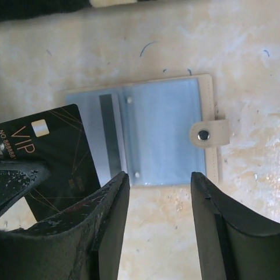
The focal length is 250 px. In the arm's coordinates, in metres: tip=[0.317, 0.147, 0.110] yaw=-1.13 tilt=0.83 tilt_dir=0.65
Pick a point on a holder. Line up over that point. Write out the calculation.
Holder: at (167, 125)
Where the gripper would land: (184, 156)
Offset right in the image ~ -0.017 m
Offset up in the image ~ 0.030 m
Image right, in the arm's axes = (cos(yaw), sin(yaw)) = (cos(-1.13), sin(-1.13)) = (0.427, -0.904)
Image up, in the arm's axes = (-sin(yaw), cos(yaw)) = (0.904, 0.427)
Move = offset right * image right + offset up * image up = -0.017 * (0.427, -0.904) + 0.030 * (0.904, 0.427) = (0.020, 0.028) m
Goal = tip + move = (0.317, 0.147) + (0.020, 0.028) = (0.337, 0.175) m
Length of the move = sqrt(0.020**2 + 0.028**2) = 0.034 m
Lined up to begin with (within 0.02 m)? 0.034 >= 0.02, so no
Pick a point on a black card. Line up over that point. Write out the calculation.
Black card: at (51, 154)
Where the gripper would land: (184, 156)
Offset right in the image ~ -0.083 m
Offset up in the image ~ 0.009 m
Image right, in the arm's axes = (cos(yaw), sin(yaw)) = (cos(-1.13), sin(-1.13)) = (0.427, -0.904)
Image up, in the arm's axes = (-sin(yaw), cos(yaw)) = (0.904, 0.427)
Move = offset right * image right + offset up * image up = -0.083 * (0.427, -0.904) + 0.009 * (0.904, 0.427) = (-0.027, 0.079) m
Goal = tip + move = (0.317, 0.147) + (-0.027, 0.079) = (0.290, 0.226) m
Length of the move = sqrt((-0.027)**2 + 0.079**2) = 0.083 m
Lined up to begin with (within 0.02 m)? 0.083 >= 0.02, so no
